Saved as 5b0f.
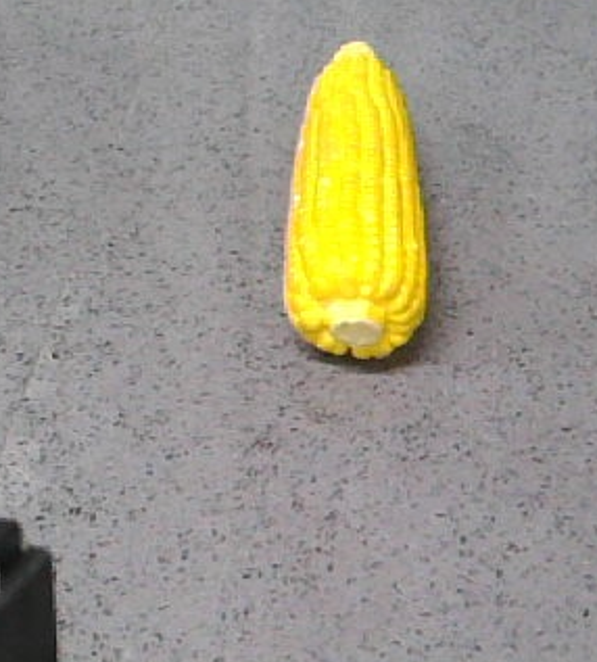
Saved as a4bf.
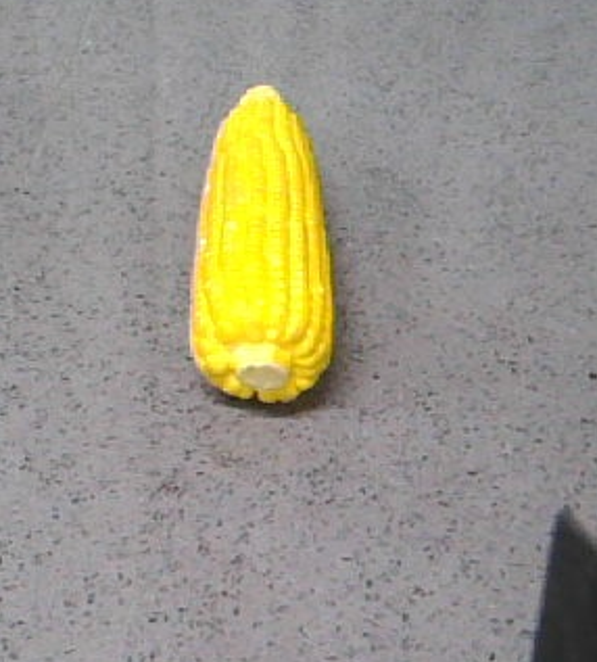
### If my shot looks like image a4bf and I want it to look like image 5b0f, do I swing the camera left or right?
Left

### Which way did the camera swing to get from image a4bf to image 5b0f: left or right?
Left

